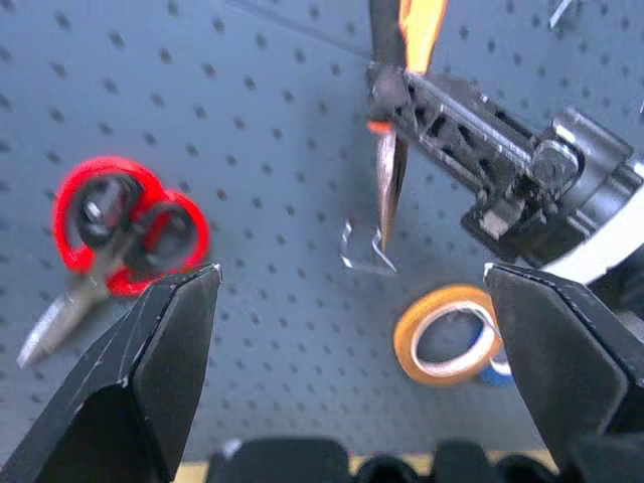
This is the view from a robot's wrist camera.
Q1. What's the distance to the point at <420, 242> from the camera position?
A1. Estimated at 31.8 cm.

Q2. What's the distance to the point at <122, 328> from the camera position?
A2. Estimated at 7.1 cm.

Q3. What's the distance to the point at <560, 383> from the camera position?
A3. Estimated at 7.6 cm.

